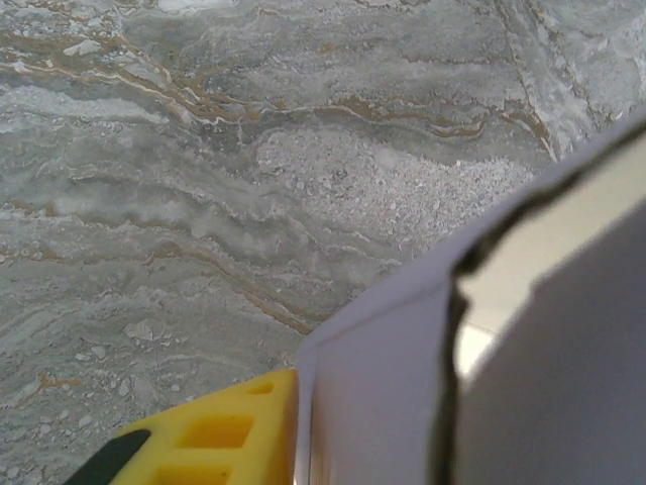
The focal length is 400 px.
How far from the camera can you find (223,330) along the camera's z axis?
0.16 m

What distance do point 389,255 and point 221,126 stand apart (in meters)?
0.10

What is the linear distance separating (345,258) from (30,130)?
151 mm

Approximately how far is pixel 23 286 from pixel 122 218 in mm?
44

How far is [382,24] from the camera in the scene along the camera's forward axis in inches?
9.20

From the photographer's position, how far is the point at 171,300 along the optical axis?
160 millimetres

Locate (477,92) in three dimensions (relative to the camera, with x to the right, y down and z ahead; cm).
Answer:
(8.7, -8.7, 22.8)

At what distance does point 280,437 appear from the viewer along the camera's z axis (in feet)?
0.22

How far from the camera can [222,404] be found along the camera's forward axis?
0.236 feet

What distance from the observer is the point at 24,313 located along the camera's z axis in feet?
0.49

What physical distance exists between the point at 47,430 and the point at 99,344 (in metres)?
0.03

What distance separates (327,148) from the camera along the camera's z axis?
0.20 m

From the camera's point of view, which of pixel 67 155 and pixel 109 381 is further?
pixel 67 155

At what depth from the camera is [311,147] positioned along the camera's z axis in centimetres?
19.6

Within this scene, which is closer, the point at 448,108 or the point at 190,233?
the point at 190,233

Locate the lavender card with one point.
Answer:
(384, 405)

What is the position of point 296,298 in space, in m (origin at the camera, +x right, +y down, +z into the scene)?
(-0.013, 0.024, 0.169)
